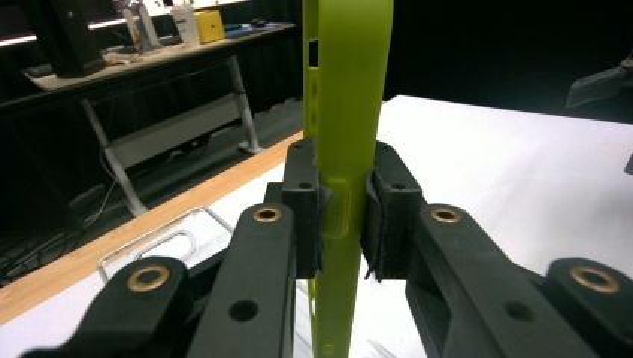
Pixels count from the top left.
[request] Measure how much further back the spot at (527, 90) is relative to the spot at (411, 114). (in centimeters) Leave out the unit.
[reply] 17.1
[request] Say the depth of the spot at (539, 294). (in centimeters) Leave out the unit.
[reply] 5.4
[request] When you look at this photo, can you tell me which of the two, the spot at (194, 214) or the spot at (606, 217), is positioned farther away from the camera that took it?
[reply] spot at (194, 214)
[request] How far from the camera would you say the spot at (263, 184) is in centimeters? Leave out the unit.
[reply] 47.2
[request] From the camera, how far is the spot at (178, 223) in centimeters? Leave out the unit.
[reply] 42.5
